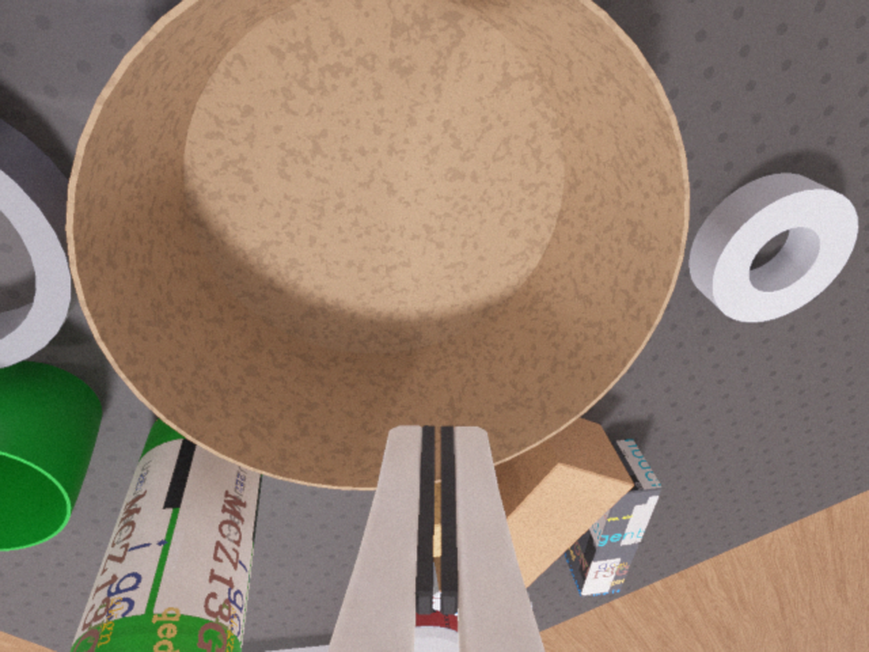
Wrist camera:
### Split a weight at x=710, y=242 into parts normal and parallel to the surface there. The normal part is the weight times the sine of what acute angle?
About 0°.

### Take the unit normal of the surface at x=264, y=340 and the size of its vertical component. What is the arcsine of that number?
About 15°.

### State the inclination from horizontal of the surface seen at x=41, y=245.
About 0°.

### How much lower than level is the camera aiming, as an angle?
About 54°.

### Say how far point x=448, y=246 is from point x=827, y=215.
About 0.158 m.

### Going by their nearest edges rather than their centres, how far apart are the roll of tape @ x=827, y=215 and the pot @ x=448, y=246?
About 0.062 m.

